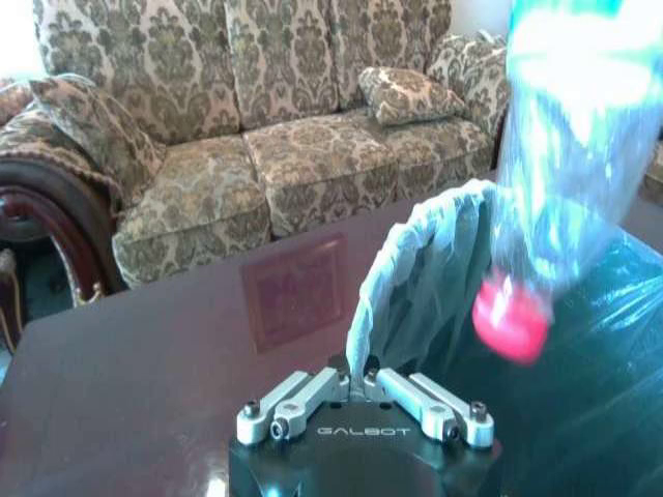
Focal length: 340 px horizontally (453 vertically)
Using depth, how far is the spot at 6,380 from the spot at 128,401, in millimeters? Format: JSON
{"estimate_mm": 264}
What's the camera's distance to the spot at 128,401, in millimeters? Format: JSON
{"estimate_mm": 578}
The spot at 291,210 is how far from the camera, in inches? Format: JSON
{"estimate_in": 51}
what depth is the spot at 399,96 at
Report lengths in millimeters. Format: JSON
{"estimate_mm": 1567}
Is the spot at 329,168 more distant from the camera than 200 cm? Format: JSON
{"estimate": false}
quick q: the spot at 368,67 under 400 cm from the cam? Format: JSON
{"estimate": true}
